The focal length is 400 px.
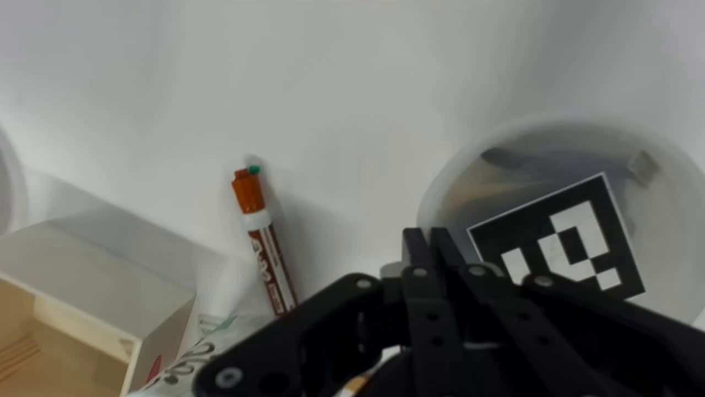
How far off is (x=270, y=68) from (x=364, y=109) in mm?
64

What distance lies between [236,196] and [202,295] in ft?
0.293

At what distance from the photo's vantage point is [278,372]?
8.6 centimetres

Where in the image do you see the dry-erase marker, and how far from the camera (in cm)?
(265, 246), 27.1 cm

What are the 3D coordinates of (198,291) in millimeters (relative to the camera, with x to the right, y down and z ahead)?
(-121, 70, 311)

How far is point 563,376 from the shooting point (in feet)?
0.248

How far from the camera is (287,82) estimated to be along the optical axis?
0.251 meters

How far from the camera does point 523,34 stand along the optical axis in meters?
0.220

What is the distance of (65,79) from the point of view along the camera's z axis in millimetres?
276

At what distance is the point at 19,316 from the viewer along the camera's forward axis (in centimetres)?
33.1

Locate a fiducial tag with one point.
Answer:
(561,242)

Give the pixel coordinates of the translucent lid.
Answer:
[558, 173]

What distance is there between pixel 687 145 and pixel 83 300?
1.222 ft

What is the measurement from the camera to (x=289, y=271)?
29.1 centimetres

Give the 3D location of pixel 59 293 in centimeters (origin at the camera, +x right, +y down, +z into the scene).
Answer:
(-18.9, 5.9, 25.9)

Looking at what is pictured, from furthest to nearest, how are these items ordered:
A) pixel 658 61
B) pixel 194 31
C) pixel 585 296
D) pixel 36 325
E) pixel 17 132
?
pixel 36 325 > pixel 17 132 > pixel 194 31 > pixel 658 61 > pixel 585 296

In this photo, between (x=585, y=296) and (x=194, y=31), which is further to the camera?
(x=194, y=31)

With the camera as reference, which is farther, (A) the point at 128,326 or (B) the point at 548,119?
(A) the point at 128,326

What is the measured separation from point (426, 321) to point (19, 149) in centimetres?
34.2

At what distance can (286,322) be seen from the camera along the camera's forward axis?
10.2 centimetres
